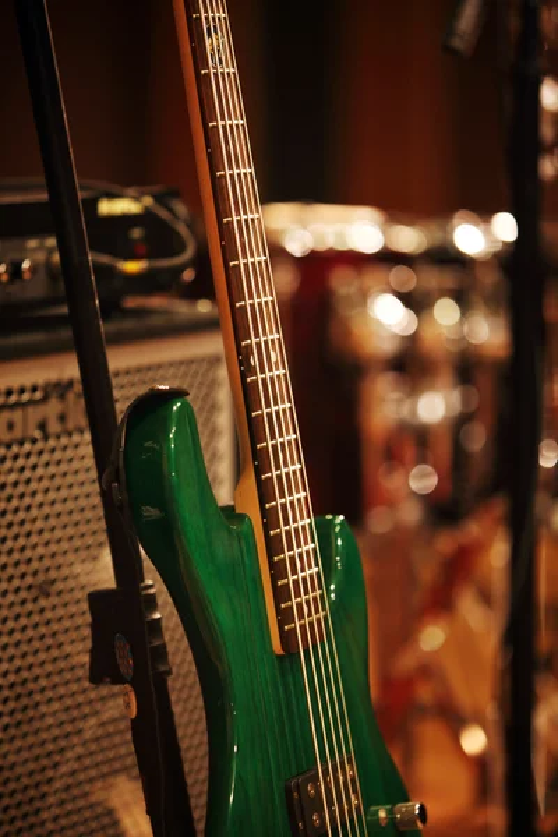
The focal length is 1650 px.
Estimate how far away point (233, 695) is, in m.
0.99
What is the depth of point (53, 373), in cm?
118.9
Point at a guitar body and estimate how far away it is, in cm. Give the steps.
Position in the image: (240, 632)
Endpoints: (148, 398), (336, 833)
Size in the image = sqrt((336 - 148)**2 + (833 - 398)**2) = 474 px
True size ~ 28.5 cm
Distance = focal length * true size / size in the image = 1650 * 28.5 / 474 = 99.2 cm
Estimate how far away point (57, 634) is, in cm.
117.5
